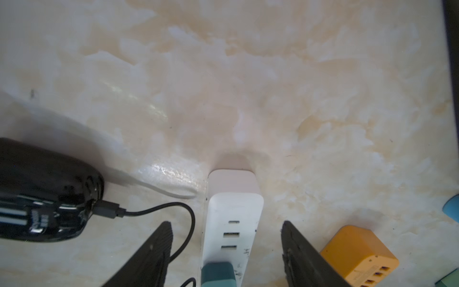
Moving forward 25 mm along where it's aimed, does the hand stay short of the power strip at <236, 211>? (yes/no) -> No.
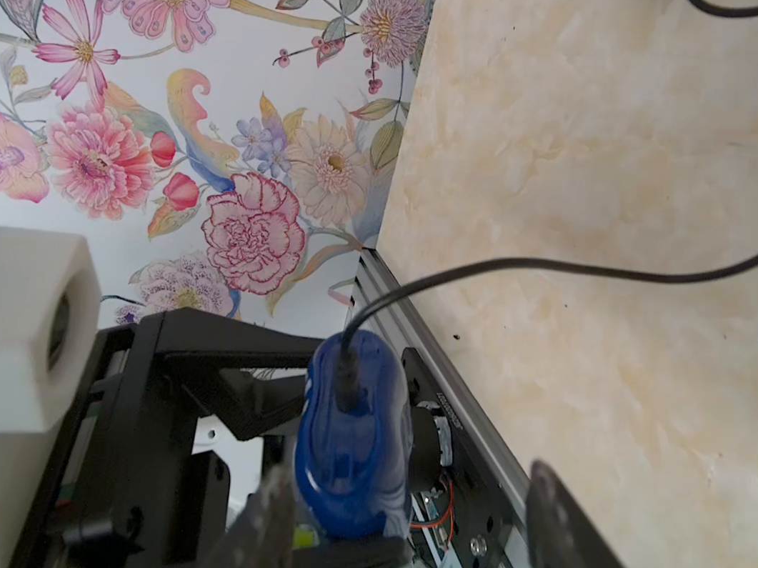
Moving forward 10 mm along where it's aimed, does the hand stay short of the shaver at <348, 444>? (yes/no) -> Yes.
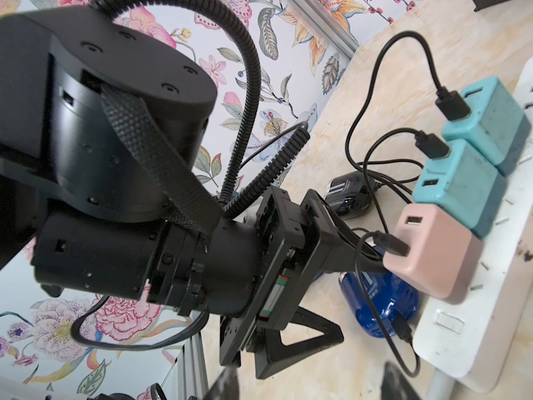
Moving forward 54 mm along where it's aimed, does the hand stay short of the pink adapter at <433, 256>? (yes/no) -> Yes.
